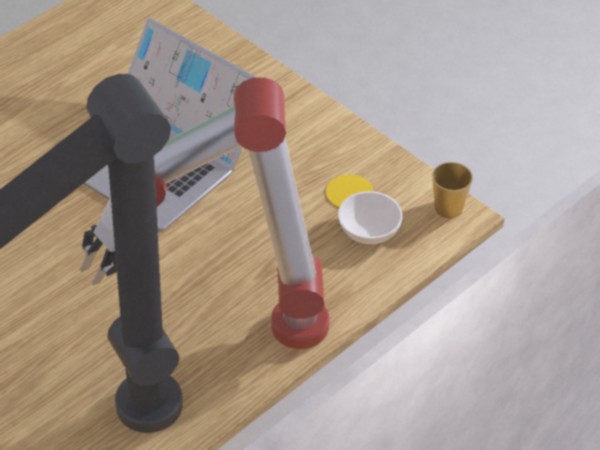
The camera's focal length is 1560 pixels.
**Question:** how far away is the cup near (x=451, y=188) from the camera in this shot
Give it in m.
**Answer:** Roughly 3.21 m.

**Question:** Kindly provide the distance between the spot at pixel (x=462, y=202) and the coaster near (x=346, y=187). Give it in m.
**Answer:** It's about 0.25 m.

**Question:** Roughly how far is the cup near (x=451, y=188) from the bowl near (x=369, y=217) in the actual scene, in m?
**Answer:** Just about 0.18 m.

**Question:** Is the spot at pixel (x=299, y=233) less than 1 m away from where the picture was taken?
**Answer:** no

